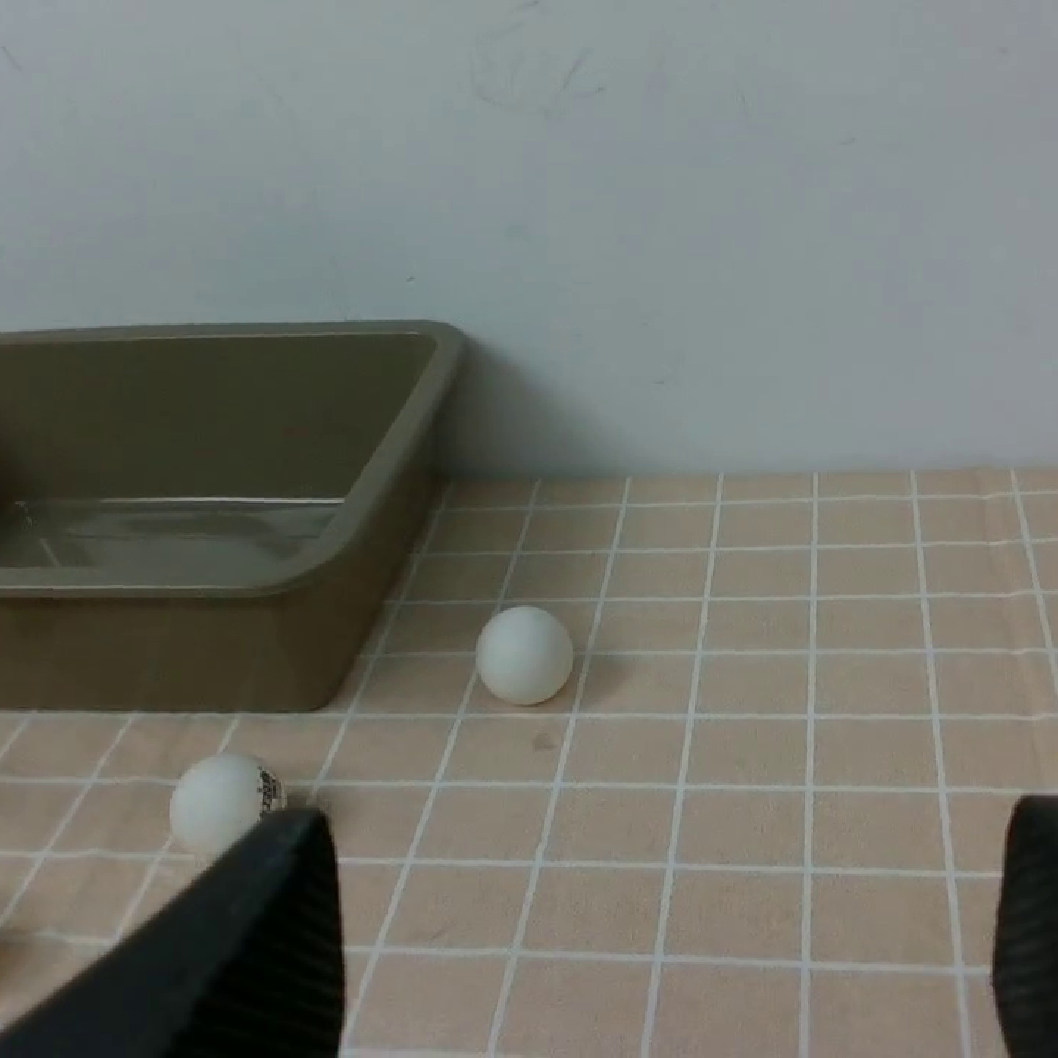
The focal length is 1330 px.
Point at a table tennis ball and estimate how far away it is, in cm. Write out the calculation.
Location: (525, 648)
Edge pixels: (524, 607), (524, 704)
Size in the image = 704 - 607 = 97 px
True size ≈ 3.9 cm
Distance from the camera = focal length · true size / size in the image = 1330 · 3.9 / 97 = 53.5 cm
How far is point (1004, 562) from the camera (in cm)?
59.4
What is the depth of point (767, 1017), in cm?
41.4
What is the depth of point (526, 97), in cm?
59.0
